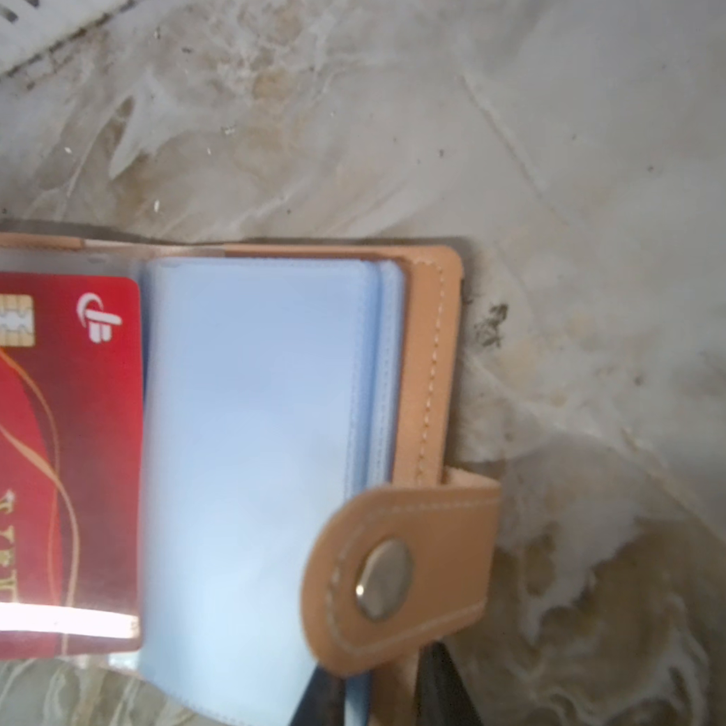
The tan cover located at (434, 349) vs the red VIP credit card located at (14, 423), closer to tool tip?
The tan cover is nearer.

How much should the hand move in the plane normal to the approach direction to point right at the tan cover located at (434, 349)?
The alignment correction needed for the tan cover located at (434, 349) in the gripper's own frame is 0.009 m right and 0.055 m up.

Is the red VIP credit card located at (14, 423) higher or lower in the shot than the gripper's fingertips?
The red VIP credit card located at (14, 423) is higher in the shot.

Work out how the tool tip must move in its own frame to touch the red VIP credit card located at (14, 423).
It's 0.089 m left, 0.034 m up and 0.034 m forward.

